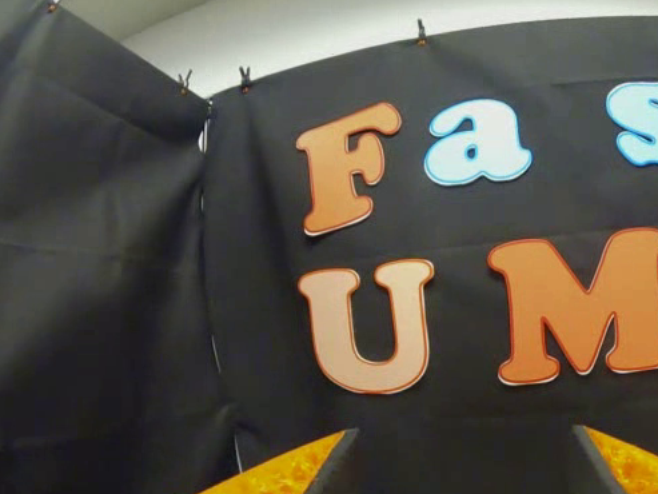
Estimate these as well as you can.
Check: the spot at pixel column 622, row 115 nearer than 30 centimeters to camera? no
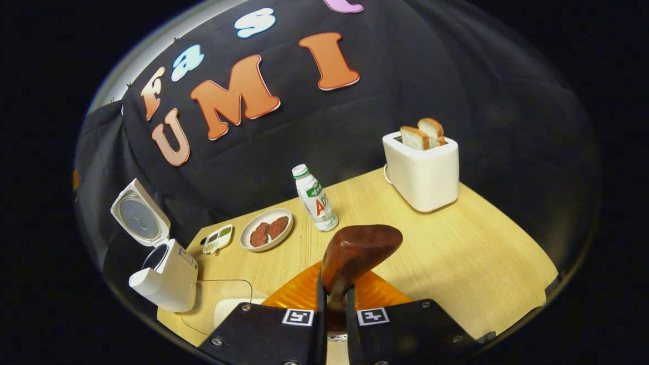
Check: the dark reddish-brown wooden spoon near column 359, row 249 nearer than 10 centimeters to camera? yes
